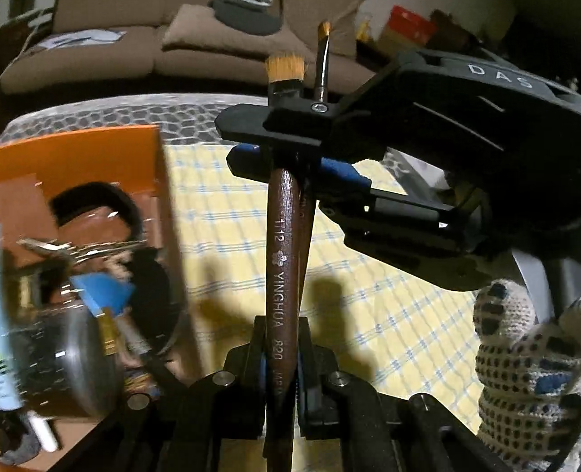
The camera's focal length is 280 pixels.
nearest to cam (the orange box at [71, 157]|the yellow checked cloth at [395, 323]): the orange box
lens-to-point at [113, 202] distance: 24 centimeters
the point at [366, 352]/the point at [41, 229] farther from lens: the point at [366, 352]
